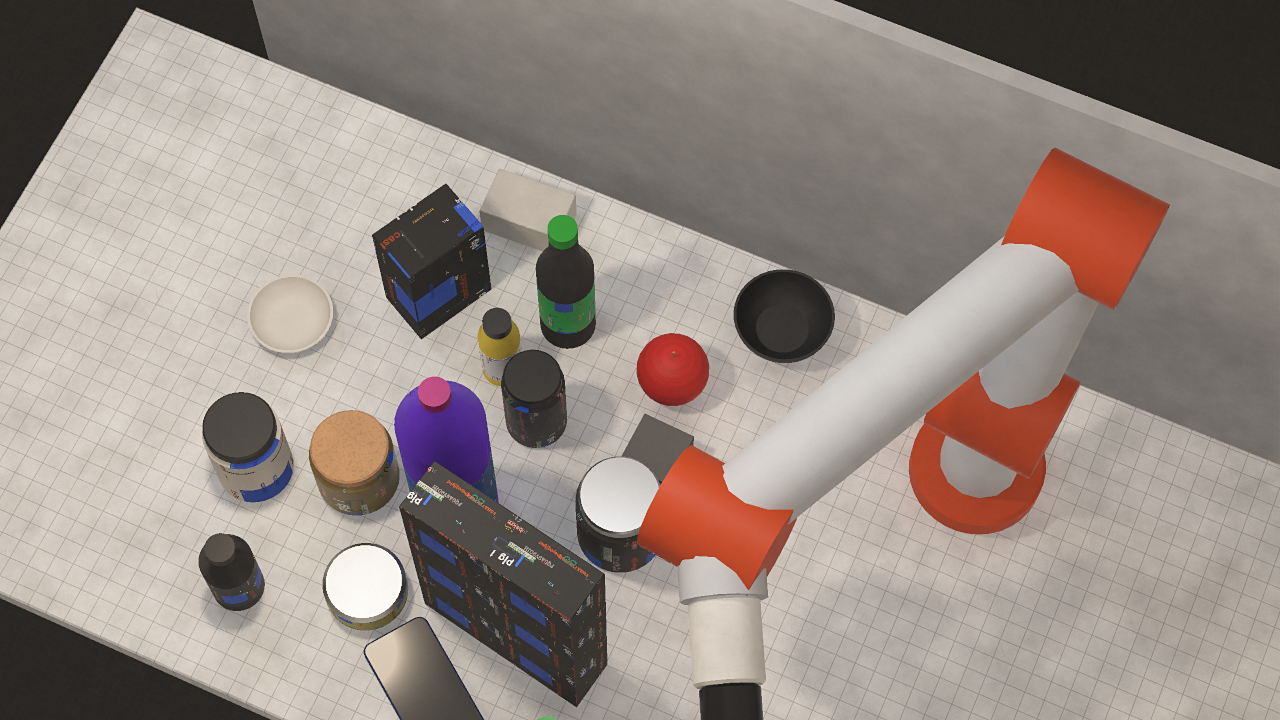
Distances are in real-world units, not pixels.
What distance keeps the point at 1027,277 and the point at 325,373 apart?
0.804 meters

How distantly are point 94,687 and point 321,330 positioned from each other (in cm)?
80.3

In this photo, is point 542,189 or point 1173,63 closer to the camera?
point 542,189

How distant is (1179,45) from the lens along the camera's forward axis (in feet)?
11.360

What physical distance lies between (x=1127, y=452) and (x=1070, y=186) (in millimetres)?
488

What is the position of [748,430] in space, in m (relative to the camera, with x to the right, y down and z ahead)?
(0.115, 0.075, 2.500)

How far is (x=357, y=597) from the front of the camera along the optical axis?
7.838 feet

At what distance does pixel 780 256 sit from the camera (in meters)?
3.058

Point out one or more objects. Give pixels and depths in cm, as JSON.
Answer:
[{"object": "jar", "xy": [354, 462], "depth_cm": 238.2}]

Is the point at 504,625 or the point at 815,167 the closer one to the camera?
the point at 504,625

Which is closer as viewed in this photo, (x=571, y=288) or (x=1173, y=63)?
(x=571, y=288)

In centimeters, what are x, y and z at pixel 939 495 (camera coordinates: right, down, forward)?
(30.9, 14.0, 243.5)

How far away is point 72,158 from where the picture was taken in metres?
2.623

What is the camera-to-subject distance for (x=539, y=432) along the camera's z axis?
2444 millimetres

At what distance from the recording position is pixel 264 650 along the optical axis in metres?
2.403

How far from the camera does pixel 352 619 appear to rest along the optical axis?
7.816ft

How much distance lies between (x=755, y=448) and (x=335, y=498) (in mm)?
491

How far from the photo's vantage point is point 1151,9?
11.438 ft
